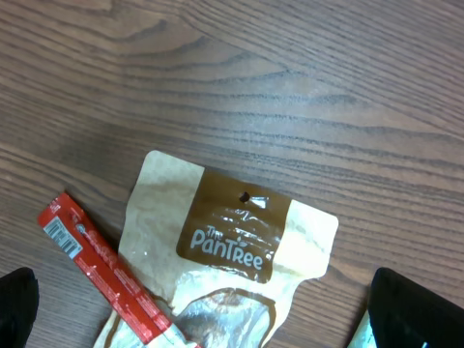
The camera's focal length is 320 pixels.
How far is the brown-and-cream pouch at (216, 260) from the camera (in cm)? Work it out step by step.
Real size: about 13.4 cm
Edge pixels: (124, 229), (295, 288)
Size in the image = sqrt((295 - 124)^2 + (288 - 229)^2) = 181 px
Depth = focal length * real size / size in the image = 320 * 13.4 / 181 = 23.7 cm
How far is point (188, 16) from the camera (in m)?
0.22
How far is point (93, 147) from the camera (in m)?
0.23
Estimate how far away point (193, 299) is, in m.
0.23
